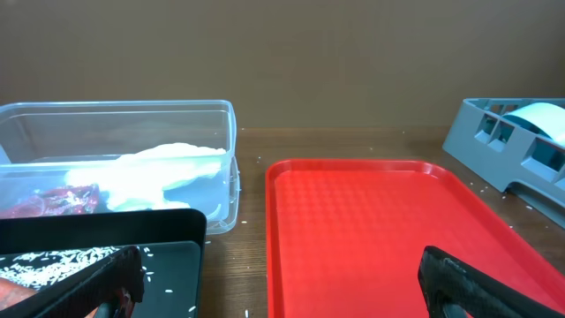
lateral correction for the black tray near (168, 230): Left.
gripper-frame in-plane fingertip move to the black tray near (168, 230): Left 12.7 cm, down 13.7 cm.
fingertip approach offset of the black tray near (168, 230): 17.8 cm.
